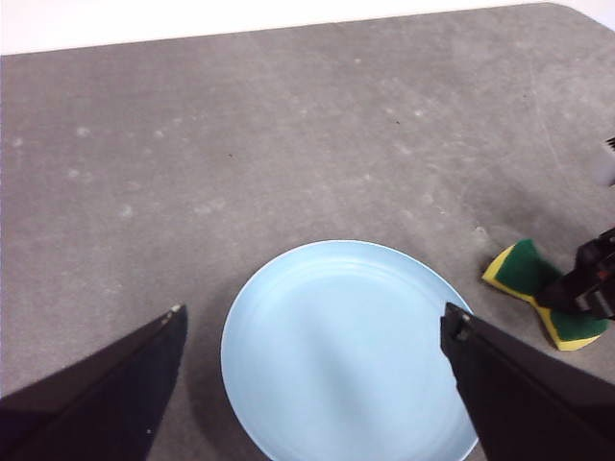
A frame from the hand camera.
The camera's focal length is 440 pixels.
Operator: Which half of the photo, right or left, would you crop off to get rid of the sponge @ (520, 273)?
A. right B. left
Robot: A
Operator: The sponge @ (520, 273) should sit in the middle of the final image. Trimming is not allowed, only adding canvas: which side, left or right?
A. left B. right
Robot: B
